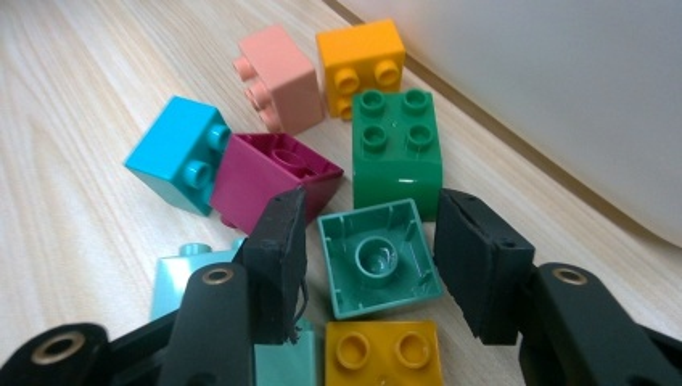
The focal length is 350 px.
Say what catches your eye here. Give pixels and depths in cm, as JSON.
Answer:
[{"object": "yellow brick", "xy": [383, 354], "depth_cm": 9.4}, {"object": "sea-green brick", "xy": [378, 256], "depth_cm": 9.9}, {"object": "pink brick", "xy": [279, 76], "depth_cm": 12.8}, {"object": "orange brick", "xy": [362, 65], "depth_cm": 13.2}, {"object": "dark green brick", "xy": [398, 150], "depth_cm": 12.5}, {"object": "magenta brick", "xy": [271, 177], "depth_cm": 11.3}]

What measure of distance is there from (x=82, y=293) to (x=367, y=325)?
4.18 inches

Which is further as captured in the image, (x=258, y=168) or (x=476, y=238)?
(x=258, y=168)

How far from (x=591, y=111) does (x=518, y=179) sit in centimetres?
4.0

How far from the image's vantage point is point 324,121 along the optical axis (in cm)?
15.6

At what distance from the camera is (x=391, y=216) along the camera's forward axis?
0.107 metres

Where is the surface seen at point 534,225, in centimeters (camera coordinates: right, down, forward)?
(7.2, 1.2, 13.0)

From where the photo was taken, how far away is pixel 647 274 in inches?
4.71

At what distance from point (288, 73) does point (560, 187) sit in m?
0.113

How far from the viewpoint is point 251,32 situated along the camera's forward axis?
0.610 ft

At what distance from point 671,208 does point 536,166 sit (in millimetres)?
45

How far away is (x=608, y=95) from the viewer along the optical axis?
96 millimetres

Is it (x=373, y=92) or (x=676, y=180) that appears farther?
(x=373, y=92)

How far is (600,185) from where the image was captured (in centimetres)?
11.8

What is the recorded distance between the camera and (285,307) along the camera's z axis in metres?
0.072

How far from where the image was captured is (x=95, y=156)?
6.09 inches

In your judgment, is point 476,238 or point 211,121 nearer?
point 476,238

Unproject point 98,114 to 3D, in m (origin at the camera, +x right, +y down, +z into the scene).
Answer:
(-0.115, -0.037, 0.165)
